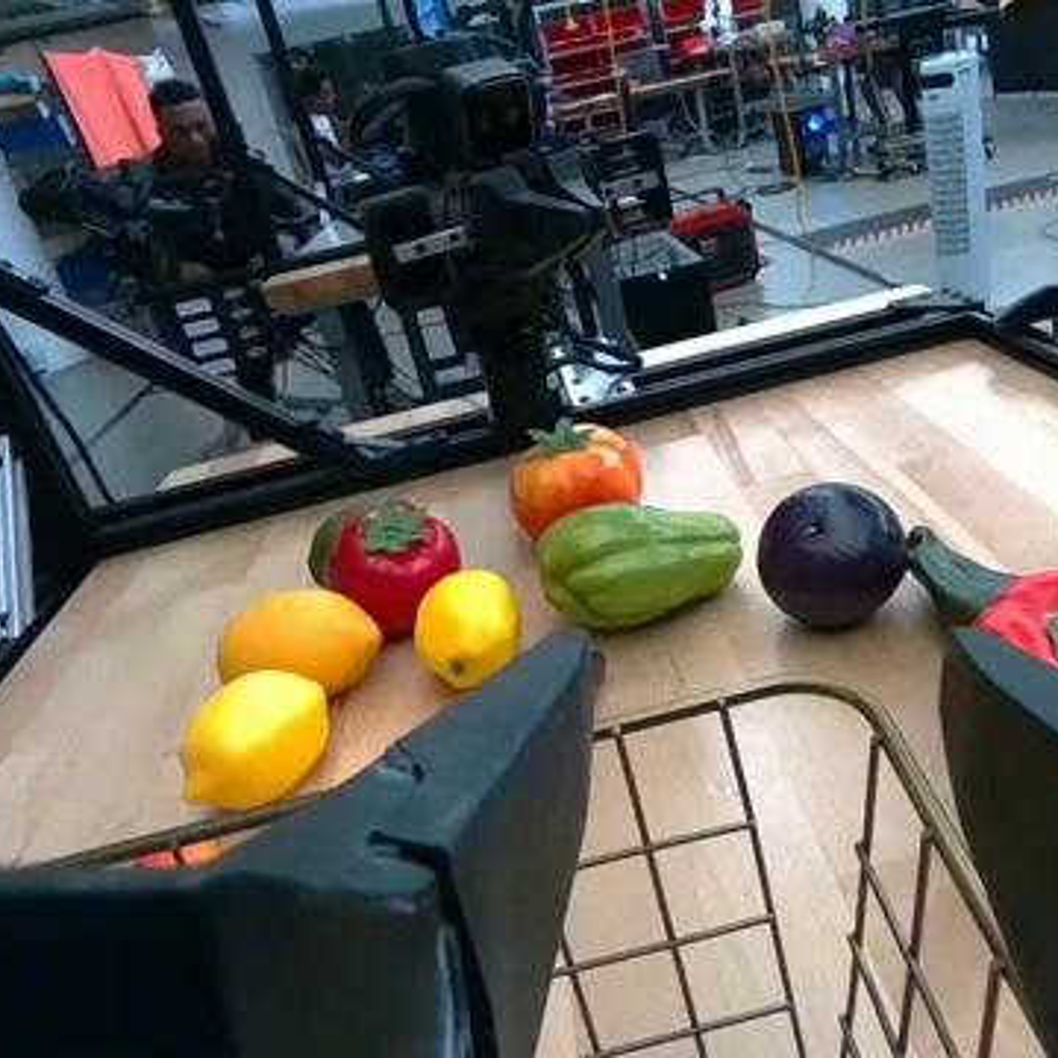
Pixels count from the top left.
Question: Turning the image 90 degrees counterclockwise, in which half would the dark fruit @ (830, 556) land, top or bottom?
Answer: top

Question: If a scanner moves across this frame right to left, which of the green pepper @ (633, 559) or the dark fruit @ (830, 556) gets scanned earlier?
Answer: the dark fruit

